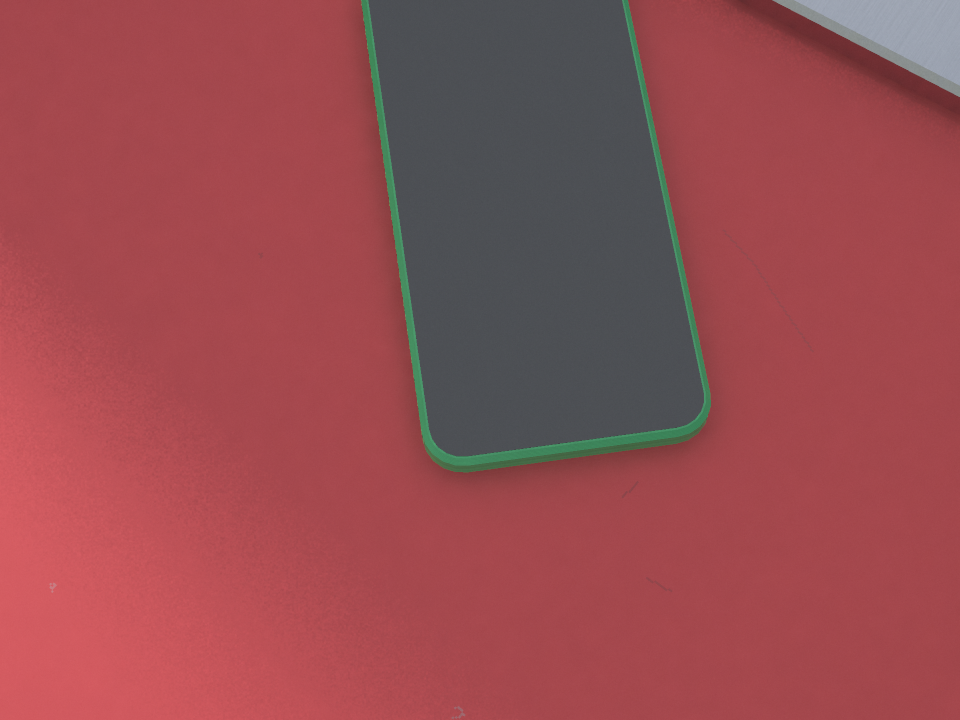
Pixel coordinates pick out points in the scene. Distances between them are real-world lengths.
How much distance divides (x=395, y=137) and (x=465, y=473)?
100 mm

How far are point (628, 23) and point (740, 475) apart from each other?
0.139m

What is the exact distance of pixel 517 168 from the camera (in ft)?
1.691

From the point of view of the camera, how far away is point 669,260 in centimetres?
50.4

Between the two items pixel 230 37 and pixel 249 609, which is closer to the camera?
pixel 249 609

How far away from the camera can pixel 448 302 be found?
0.499 m

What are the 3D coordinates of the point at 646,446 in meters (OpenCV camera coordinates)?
(0.044, 0.023, 0.488)

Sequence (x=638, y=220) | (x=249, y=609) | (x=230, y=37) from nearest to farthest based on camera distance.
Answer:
(x=249, y=609) < (x=638, y=220) < (x=230, y=37)

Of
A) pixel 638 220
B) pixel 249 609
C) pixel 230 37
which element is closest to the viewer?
pixel 249 609

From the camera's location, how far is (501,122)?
0.521 meters

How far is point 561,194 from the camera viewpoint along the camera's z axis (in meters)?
0.512

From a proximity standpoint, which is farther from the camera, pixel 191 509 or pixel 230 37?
pixel 230 37

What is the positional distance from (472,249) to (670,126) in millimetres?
72

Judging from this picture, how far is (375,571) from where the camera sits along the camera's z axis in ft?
1.566

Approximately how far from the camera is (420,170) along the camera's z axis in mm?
515

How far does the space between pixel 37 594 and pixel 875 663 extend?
214mm

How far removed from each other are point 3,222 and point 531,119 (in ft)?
0.496

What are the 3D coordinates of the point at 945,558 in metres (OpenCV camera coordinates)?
(0.120, 0.051, 0.477)

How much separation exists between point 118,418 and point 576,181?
14.1 centimetres

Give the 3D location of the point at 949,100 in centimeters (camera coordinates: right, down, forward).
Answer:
(13.3, -7.3, 52.3)

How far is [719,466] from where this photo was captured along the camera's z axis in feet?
1.601

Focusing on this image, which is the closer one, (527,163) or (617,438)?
(617,438)

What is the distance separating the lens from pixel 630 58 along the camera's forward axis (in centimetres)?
53.0
